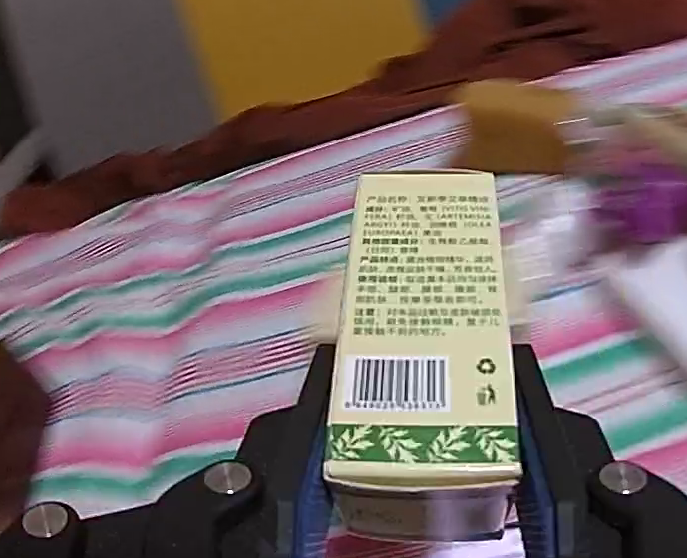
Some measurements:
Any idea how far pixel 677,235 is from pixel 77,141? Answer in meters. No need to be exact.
1.08 m
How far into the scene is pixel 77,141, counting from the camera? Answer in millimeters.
1078 mm
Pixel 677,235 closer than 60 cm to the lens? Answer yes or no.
yes
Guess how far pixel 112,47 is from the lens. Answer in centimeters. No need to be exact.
99 cm
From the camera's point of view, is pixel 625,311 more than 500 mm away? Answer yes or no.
no
